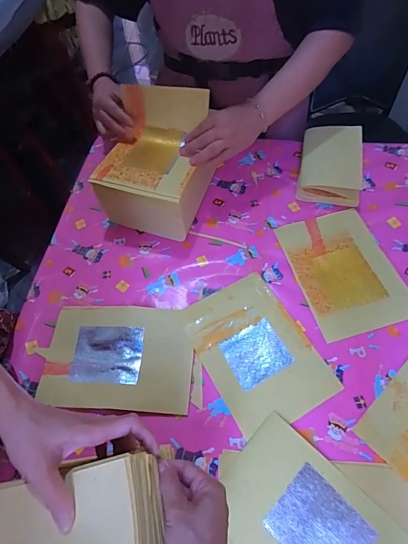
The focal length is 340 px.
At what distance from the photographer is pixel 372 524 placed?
417 mm

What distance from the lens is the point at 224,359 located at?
525 millimetres

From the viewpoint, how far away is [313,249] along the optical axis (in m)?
0.613

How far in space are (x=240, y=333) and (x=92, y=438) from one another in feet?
0.913

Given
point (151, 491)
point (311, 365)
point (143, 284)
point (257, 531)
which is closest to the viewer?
point (151, 491)

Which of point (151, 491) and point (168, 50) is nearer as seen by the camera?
point (151, 491)

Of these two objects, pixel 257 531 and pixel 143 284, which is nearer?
pixel 257 531

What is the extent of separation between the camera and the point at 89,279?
0.609 m

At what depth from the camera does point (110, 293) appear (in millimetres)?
594

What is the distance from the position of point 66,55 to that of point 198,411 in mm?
1743

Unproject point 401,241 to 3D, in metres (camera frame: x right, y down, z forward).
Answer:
(0.356, -0.056, 0.614)

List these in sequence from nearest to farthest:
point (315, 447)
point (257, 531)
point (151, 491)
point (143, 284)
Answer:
1. point (151, 491)
2. point (257, 531)
3. point (315, 447)
4. point (143, 284)

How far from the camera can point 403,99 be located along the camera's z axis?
1.493 metres

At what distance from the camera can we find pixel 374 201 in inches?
25.87

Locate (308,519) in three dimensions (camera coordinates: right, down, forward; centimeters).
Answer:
(12.9, 30.6, 42.2)

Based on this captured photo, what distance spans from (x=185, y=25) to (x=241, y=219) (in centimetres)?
37.9

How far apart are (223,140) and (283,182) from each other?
0.192m

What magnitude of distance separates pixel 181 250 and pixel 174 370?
0.716 ft

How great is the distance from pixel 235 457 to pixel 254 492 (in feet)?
0.149

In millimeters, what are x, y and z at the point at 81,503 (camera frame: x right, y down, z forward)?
(-112, 212, 311)

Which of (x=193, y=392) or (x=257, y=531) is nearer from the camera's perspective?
(x=257, y=531)

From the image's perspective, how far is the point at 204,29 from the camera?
622 mm

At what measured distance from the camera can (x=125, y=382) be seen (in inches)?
19.94
